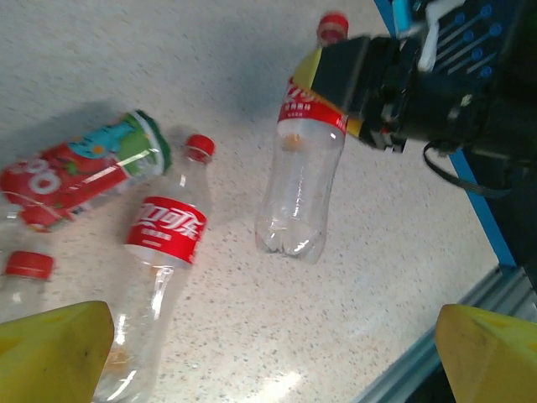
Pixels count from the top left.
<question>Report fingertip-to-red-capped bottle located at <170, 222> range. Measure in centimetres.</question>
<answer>19.7 cm</answer>
